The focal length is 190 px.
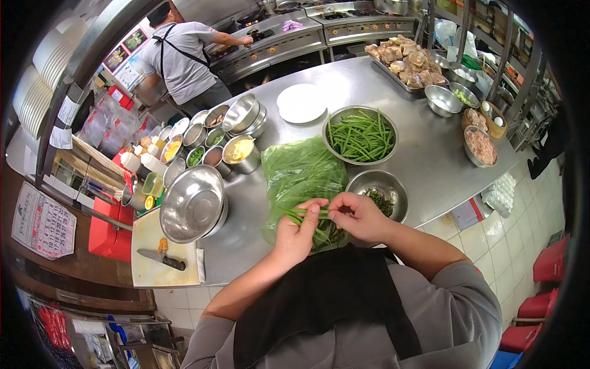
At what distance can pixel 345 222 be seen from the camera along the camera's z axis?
323 mm

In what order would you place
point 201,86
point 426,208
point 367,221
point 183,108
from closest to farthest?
point 367,221 < point 426,208 < point 201,86 < point 183,108

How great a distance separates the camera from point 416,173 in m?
0.49

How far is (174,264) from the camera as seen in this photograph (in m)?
0.53

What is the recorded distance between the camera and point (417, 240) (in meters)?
0.28

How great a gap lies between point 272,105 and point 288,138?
0.22 metres

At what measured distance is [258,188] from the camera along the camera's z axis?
0.70 metres

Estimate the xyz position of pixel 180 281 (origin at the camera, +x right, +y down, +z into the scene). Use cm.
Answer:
(-37.8, 32.7, 52.8)

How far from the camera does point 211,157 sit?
0.66 metres

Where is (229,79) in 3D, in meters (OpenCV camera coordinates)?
(-0.581, -1.083, 1.576)

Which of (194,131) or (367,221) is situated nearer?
(367,221)

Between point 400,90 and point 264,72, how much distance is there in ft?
4.99

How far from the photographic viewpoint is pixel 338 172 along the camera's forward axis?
505 millimetres

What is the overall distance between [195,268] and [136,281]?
395mm

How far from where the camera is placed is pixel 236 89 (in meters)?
1.89

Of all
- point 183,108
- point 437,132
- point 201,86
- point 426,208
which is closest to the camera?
point 426,208

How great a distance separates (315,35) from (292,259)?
185.7 centimetres

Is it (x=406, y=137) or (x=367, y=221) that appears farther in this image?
(x=406, y=137)

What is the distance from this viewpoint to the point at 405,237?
0.935 feet

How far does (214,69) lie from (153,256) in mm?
1556

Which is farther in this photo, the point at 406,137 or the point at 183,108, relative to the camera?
the point at 183,108

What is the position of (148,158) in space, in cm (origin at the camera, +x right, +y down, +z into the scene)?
(-64.0, -13.8, 68.8)

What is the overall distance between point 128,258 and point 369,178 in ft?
3.56
